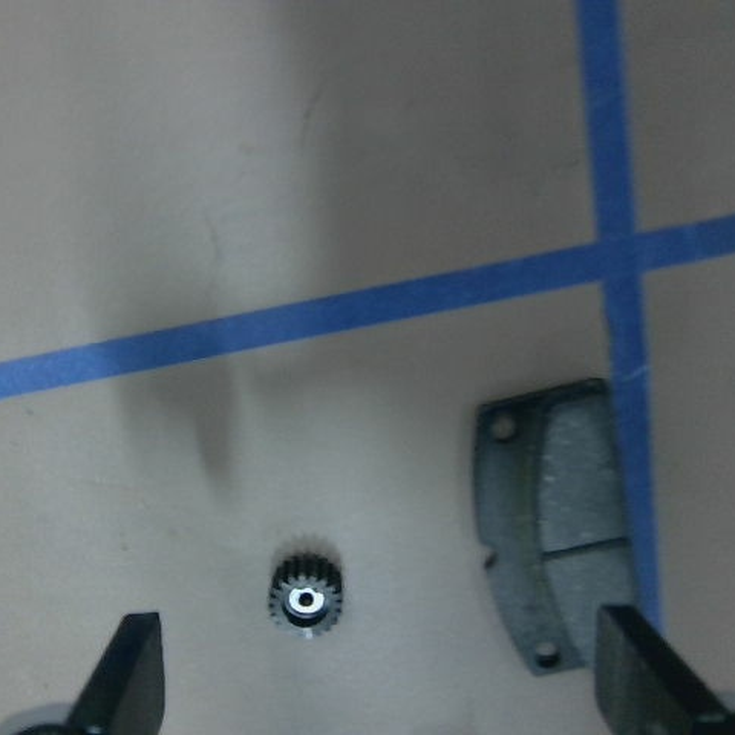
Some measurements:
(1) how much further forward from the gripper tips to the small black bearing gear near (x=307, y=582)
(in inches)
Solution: About 1.7 in.
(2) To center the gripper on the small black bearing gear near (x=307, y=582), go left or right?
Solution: Left.
